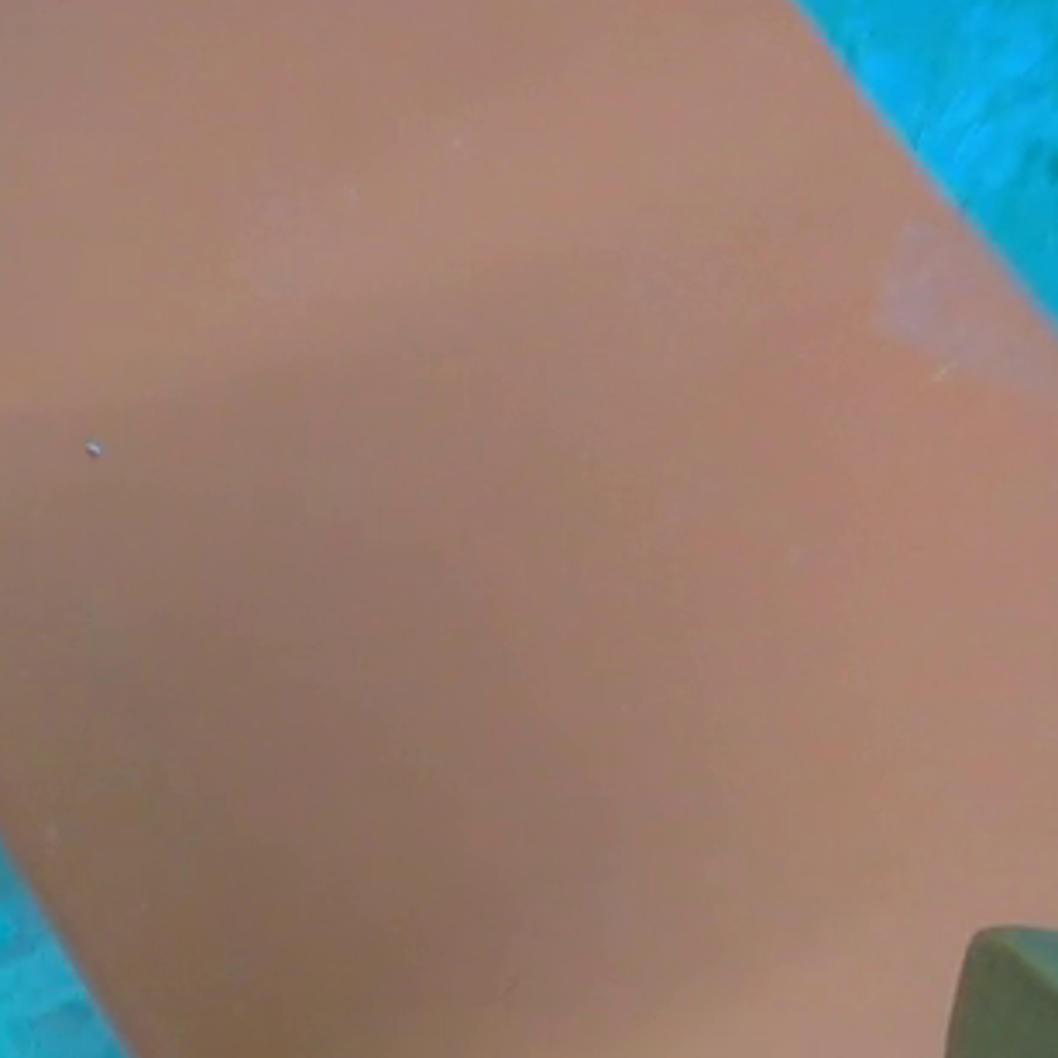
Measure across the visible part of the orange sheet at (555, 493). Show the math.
True size ≈ 14.5 cm
Edge pixels: (45, 899), (935, 192)
Size in the image = √((935 - 45)² + (899 - 192)²) = 1137 px
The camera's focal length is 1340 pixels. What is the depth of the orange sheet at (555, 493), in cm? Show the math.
Distance = focal length × true size / size in the image = 1340 × 14.5 / 1137 = 17.1 cm
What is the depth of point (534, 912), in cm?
14.9
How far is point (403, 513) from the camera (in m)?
0.161
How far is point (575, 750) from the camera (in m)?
0.155
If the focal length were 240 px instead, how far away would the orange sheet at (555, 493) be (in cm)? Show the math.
Distance = focal length × true size / size in the image = 240 × 14.5 / 1137 = 3.1 cm
